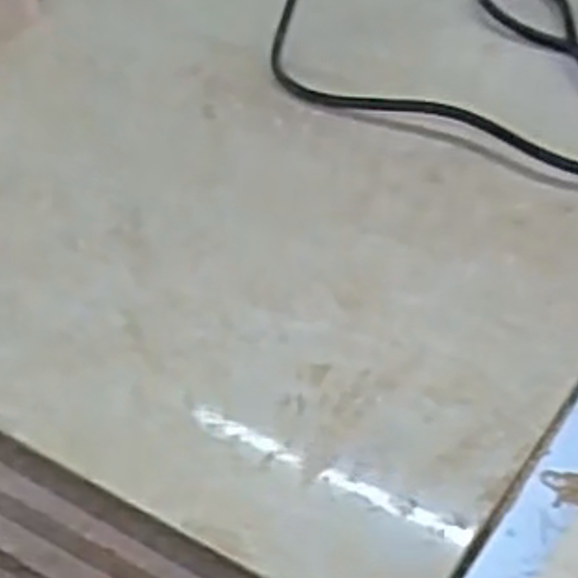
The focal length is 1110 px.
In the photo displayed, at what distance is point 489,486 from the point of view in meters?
0.460

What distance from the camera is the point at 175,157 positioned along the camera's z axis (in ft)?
2.051

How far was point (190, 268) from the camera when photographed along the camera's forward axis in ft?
1.844

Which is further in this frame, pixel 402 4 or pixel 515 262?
pixel 402 4

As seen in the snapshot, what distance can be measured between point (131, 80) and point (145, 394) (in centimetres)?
24.6

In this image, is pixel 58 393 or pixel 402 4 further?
pixel 402 4

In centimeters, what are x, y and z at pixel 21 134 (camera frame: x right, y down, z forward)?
(-15.2, -8.7, 64.6)

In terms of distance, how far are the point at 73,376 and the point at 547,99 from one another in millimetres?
309

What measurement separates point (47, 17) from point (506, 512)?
17.66 inches

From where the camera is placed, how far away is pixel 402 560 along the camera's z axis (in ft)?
1.438

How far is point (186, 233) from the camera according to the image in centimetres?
58.0

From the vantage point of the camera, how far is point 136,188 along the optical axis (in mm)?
609

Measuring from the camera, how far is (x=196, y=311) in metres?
0.541

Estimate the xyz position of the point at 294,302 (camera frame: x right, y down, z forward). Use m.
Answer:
(0.003, 0.007, 0.542)

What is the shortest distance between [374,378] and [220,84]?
0.245m

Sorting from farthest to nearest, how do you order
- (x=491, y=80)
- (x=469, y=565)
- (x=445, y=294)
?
(x=491, y=80) → (x=445, y=294) → (x=469, y=565)

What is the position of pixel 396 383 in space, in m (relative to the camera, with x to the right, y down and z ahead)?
(0.049, 0.043, 0.503)

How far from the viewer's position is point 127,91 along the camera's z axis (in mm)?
673

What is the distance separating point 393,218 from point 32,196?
0.641ft

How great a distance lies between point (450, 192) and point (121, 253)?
0.567 ft

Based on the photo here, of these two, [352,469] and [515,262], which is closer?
[352,469]

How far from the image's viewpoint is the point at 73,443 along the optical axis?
1.609 feet

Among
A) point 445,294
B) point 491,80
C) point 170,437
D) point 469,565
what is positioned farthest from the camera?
point 491,80
